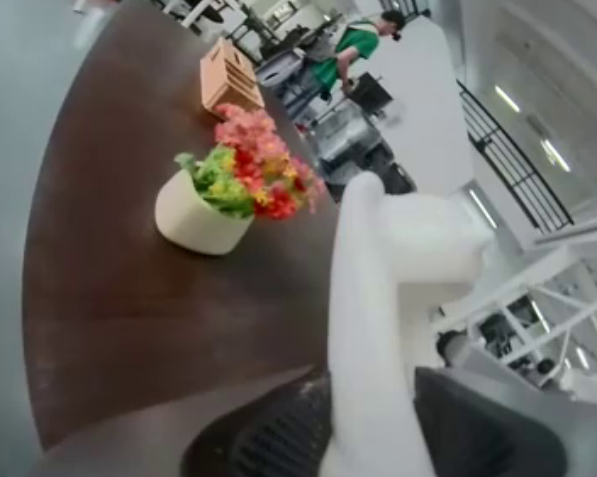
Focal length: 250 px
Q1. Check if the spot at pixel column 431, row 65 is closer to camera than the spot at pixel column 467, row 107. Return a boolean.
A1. true

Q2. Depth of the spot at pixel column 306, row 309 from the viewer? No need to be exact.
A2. 0.5 metres

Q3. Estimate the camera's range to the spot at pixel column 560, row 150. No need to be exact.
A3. 4.4 metres

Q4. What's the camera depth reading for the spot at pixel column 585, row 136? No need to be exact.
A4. 3.2 metres

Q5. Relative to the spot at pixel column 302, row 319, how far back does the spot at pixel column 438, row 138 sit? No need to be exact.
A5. 3.3 metres

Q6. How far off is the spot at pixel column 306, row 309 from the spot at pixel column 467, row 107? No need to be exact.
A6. 6.7 metres

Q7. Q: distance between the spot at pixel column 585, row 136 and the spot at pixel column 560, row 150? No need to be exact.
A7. 1.4 metres

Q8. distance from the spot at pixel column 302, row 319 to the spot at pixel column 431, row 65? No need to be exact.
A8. 5.5 metres

